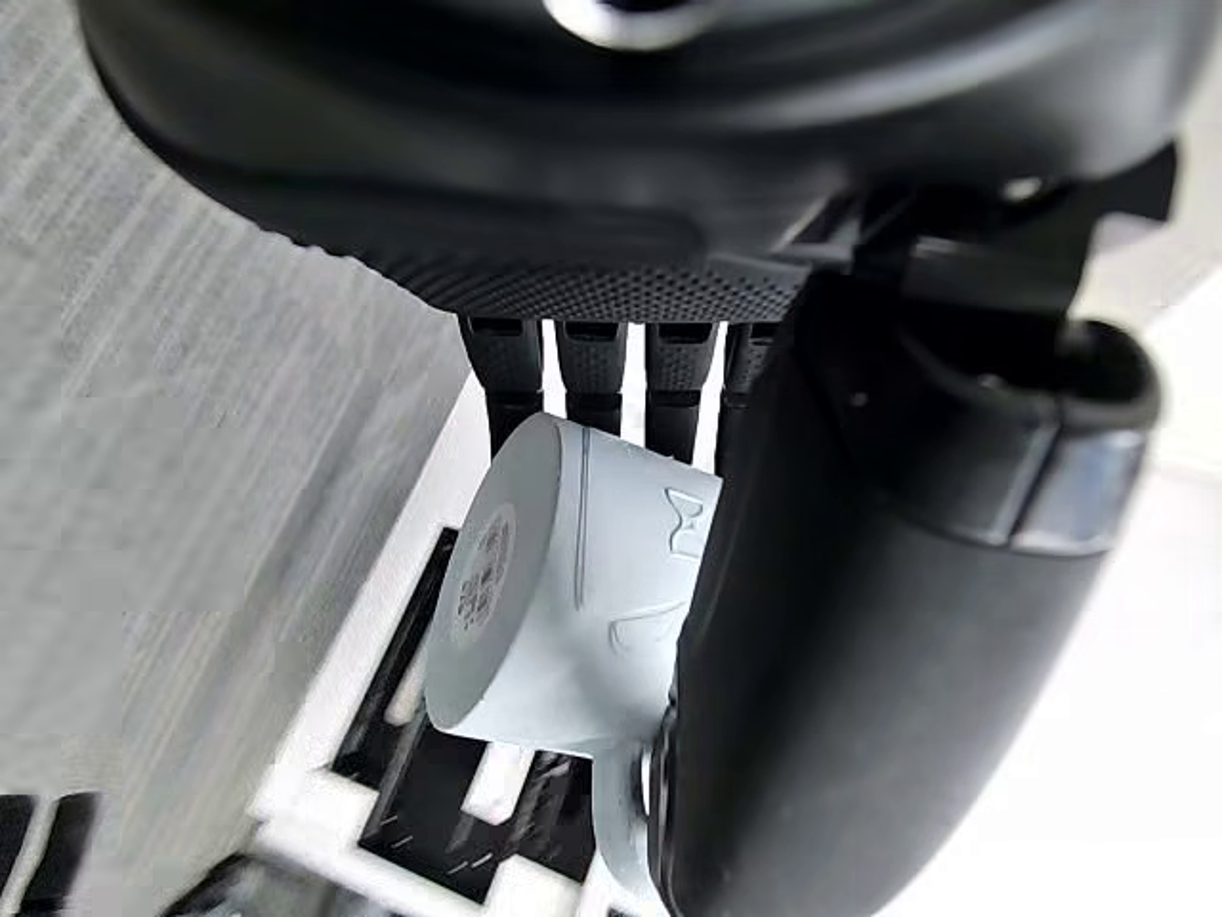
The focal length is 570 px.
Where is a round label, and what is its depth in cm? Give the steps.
Pixel: (493, 549)
Endpoints: (463, 646), (506, 505)
Apparent size = sqrt((506 - 463)**2 + (646 - 505)**2) = 147 px
Physical size ~ 3.0 cm
Distance = focal length * physical size / apparent size = 570 * 3.0 / 147 = 11.6 cm
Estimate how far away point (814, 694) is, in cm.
5.1
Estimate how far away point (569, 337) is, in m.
0.131
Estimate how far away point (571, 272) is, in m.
0.081
